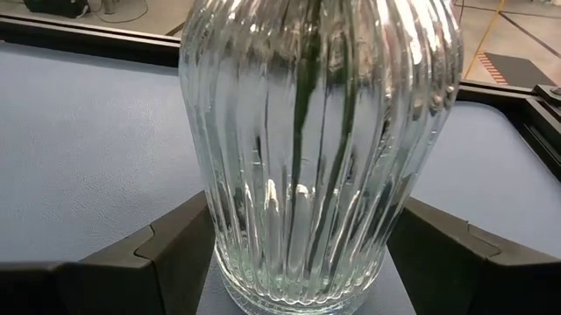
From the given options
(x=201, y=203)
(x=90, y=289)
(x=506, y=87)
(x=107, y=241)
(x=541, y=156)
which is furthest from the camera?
(x=506, y=87)

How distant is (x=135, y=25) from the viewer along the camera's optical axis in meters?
2.587

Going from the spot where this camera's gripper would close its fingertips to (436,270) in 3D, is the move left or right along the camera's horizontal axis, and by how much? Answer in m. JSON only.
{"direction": "right", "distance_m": 0.031}

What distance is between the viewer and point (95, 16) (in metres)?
2.639

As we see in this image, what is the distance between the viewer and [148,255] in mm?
59

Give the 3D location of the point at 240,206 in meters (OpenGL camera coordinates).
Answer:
(-0.010, -0.013, -0.074)

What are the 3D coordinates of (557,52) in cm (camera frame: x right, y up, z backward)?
(265.6, 97.2, -269.9)

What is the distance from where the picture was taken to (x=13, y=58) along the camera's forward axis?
9.37 inches

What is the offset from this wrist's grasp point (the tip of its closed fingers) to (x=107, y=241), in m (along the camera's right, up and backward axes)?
(-0.084, -0.019, -0.012)

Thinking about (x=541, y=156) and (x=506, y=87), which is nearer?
(x=541, y=156)

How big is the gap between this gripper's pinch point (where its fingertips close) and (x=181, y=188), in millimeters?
70

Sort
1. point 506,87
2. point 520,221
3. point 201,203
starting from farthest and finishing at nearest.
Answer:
point 506,87 > point 520,221 > point 201,203

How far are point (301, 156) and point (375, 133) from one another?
16 mm

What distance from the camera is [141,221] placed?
129 mm

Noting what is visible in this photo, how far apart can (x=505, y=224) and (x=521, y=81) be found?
111.05 inches

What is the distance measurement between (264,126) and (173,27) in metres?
2.988

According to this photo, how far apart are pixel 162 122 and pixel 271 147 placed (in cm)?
14.5

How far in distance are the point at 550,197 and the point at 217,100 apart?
195 millimetres

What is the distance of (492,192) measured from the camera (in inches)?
6.25

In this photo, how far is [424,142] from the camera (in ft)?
0.219

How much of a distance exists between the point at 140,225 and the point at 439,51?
13.0 cm

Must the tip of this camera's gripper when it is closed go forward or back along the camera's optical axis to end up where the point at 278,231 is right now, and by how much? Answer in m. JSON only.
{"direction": "back", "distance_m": 0.036}

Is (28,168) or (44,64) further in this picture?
(44,64)

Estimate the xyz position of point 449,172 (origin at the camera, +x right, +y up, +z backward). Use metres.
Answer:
(0.101, -0.011, -0.168)

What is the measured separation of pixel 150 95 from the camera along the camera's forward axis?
20.8cm

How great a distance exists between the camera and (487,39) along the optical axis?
284.7cm
